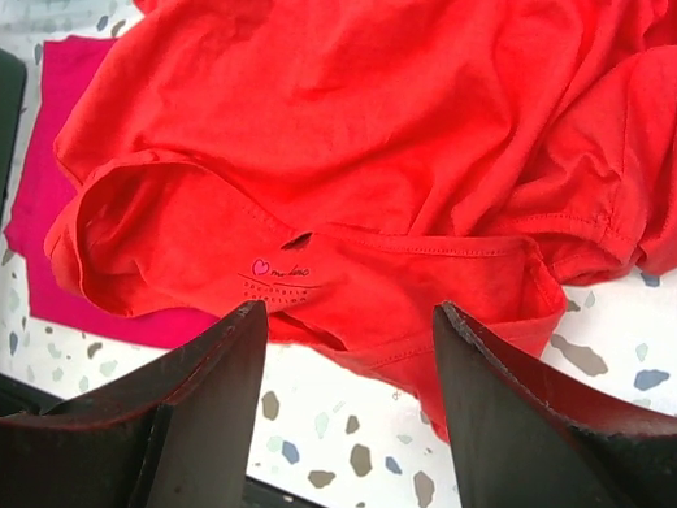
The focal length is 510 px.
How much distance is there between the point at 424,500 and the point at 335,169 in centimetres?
19.9

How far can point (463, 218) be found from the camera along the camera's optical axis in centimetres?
25.8

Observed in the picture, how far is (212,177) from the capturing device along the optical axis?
13.51 inches

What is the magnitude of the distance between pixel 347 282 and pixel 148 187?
16.3cm

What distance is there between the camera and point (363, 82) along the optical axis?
1.002 ft

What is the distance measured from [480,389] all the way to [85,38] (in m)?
0.468

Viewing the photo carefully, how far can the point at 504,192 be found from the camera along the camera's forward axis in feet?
0.817

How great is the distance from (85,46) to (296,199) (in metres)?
0.250

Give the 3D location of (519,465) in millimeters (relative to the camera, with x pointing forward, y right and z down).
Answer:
(72, 26, 30)

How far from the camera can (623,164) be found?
0.721 ft

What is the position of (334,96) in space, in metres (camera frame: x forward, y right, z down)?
(0.315, -0.002, -0.097)

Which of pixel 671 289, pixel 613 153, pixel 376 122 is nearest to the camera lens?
pixel 613 153

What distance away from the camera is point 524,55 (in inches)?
9.95

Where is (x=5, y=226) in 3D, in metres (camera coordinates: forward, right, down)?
(0.469, -0.303, -0.025)

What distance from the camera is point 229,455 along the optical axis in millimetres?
105

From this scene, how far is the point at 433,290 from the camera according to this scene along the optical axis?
260 millimetres

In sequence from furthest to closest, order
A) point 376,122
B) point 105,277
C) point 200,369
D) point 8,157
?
point 8,157 > point 105,277 > point 376,122 > point 200,369

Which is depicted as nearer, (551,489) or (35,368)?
(551,489)

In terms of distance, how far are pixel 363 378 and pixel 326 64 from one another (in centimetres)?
19.1

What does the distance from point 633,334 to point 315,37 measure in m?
0.241

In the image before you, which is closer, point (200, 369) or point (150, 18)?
point (200, 369)

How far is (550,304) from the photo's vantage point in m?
0.250
